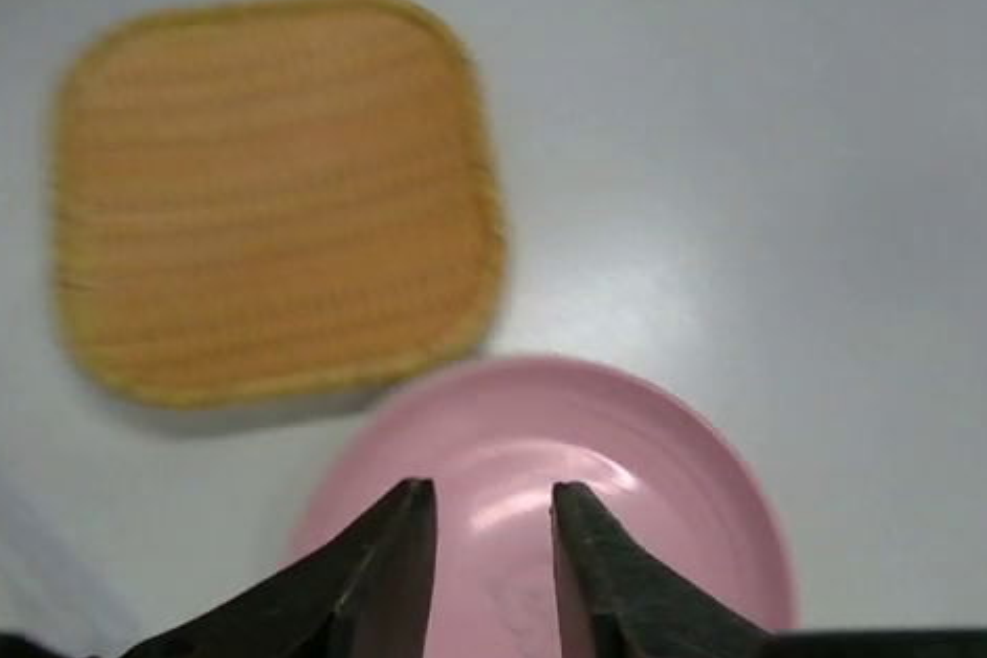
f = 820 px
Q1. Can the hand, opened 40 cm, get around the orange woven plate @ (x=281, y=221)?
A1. Yes.

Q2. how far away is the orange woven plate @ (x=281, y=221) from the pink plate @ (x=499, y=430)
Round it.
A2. Measured point to point, the pink plate @ (x=499, y=430) and the orange woven plate @ (x=281, y=221) are 14 cm apart.

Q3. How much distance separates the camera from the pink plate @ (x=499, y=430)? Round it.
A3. From the viewpoint of this photo, the pink plate @ (x=499, y=430) is 35 cm away.

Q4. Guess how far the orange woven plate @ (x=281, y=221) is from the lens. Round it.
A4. The range from the camera to the orange woven plate @ (x=281, y=221) is 37 cm.

